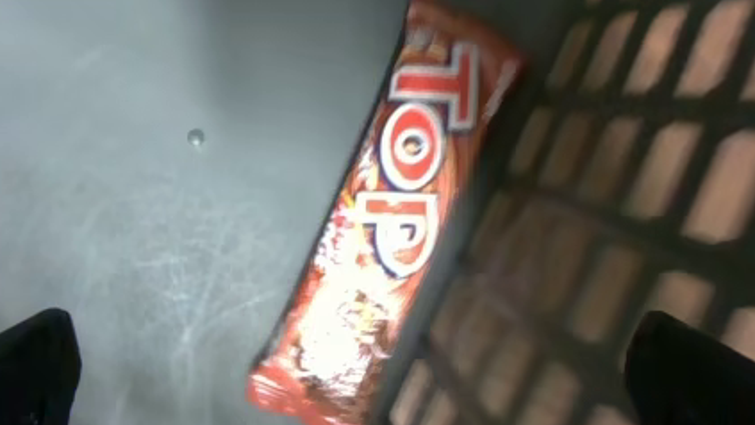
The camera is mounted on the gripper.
**Please say if the red-brown bar seen at (315, 377) is on the left or right of the tool. Format: JSON**
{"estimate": "left"}

**vertical distance from gripper axis to the red-brown bar seen at (315, 377) (gripper frame), in meters? Format: JSON Use signs: + is up.**
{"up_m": -0.115}

**What's the approach-axis offset to the red-brown bar seen at (315, 377) from the fingertips, in meters? Format: JSON**
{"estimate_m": 0.094}

